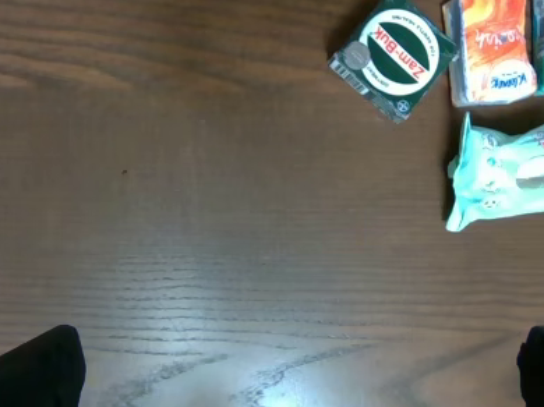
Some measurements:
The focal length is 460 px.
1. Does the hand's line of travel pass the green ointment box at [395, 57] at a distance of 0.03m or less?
No
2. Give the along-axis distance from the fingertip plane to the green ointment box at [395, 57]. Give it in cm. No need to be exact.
Moving straight along its axis, the tool tip reaches the level of the green ointment box at [395, 57] after 23cm.
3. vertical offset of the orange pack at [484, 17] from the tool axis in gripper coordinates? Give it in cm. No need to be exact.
In the gripper frame, the vertical correction needed to align with the orange pack at [484, 17] is 5cm up.
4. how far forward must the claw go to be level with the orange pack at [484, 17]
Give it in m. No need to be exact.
The fingertips would come level with the orange pack at [484, 17] after a forward move of 0.25m.
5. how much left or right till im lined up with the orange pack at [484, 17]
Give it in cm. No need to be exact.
For the fingers to line up with the orange pack at [484, 17], the hand should shift 12cm to the right.
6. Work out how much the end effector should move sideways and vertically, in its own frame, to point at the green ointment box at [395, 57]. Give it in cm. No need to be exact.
The alignment correction needed for the green ointment box at [395, 57] in the gripper's own frame is 6cm to the right and 2cm up.
